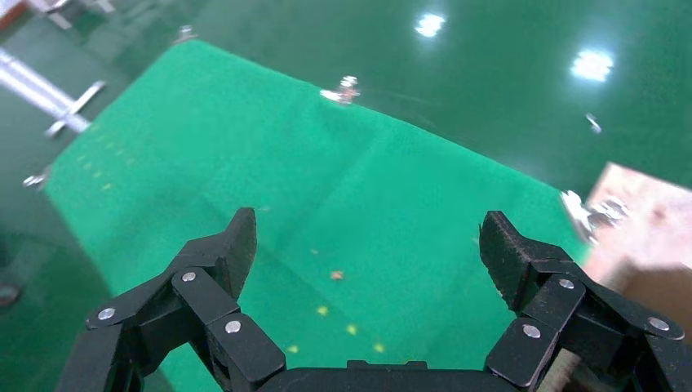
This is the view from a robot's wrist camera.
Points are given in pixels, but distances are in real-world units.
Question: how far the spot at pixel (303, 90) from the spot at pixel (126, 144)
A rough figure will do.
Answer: About 21 inches

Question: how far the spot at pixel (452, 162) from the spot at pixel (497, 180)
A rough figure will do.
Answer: About 3 inches

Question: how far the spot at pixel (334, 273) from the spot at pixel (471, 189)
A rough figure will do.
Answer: About 10 inches

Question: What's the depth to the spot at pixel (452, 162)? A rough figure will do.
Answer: About 22 inches

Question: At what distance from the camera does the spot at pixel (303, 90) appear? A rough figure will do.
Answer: About 31 inches

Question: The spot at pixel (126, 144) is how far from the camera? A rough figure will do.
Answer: About 38 inches

